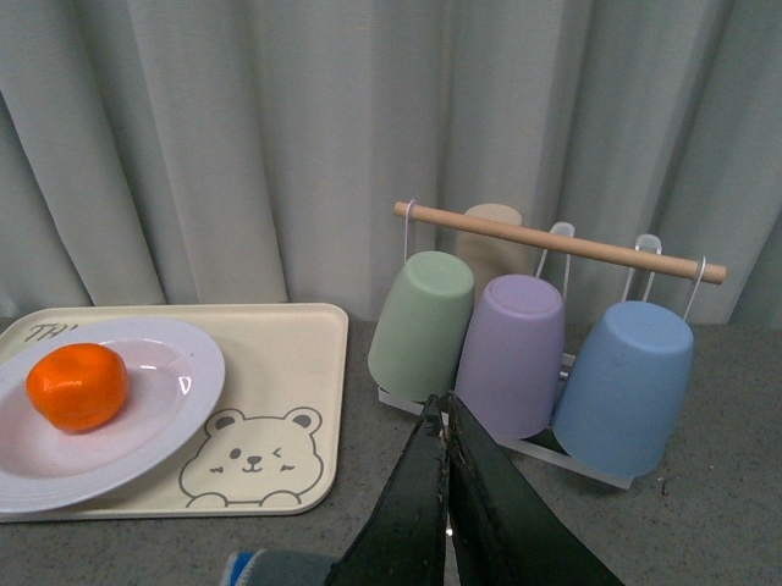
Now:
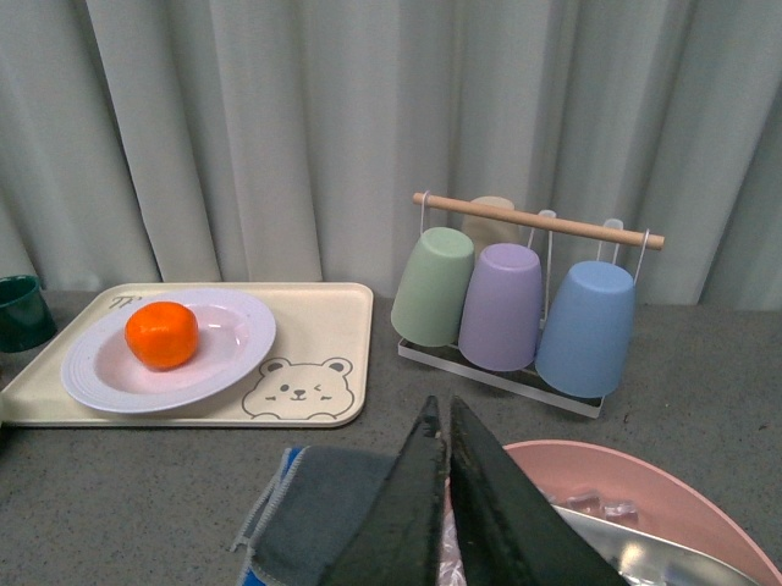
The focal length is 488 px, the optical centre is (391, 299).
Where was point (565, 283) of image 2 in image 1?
[598, 332]
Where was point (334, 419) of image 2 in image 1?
[297, 501]
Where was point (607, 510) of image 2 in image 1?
out of view
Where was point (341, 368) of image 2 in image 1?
[308, 422]
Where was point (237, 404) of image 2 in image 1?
[173, 480]
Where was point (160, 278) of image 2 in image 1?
[89, 301]
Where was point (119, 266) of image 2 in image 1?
[36, 287]
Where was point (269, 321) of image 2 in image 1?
[217, 363]
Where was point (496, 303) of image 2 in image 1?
[506, 359]
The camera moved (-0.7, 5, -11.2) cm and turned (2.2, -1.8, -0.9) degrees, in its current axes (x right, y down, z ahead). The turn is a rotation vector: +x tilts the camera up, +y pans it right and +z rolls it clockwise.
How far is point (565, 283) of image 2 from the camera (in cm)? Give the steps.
Same point in image 1: (598, 332)
Lens distortion: small
With the camera's turn undone = (598, 332) rotated by (-2.2, 1.8, 0.9) degrees = (616, 355)
Disparity in y = 355 − 283 = 72 px
Pixels from centre = 355 − 299 = 56 px
Depth = (focal length × move down − pixels from centre × move ahead) ÷ disparity = (488 × 5 − 56 × (-11.2)) ÷ 72 = (2440 − (-627.2)) ÷ 72 = 3067.2 ÷ 72 = 42.6 cm
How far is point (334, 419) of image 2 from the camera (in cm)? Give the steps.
Same point in image 1: (297, 501)
Lens distortion: small
With the camera's turn undone = (297, 501) rotated by (-2.2, 1.8, 0.9) degrees = (308, 521)
Disparity in y = 521 − 419 = 102 px
Pixels from centre = 521 − 299 = 222 px
Depth = (focal length × move down − pixels from centre × move ahead) ÷ disparity = (488 × 5 − 222 × (-11.2)) ÷ 102 = (2440 − (-2486.4)) ÷ 102 = 4926.4 ÷ 102 = 48.3 cm
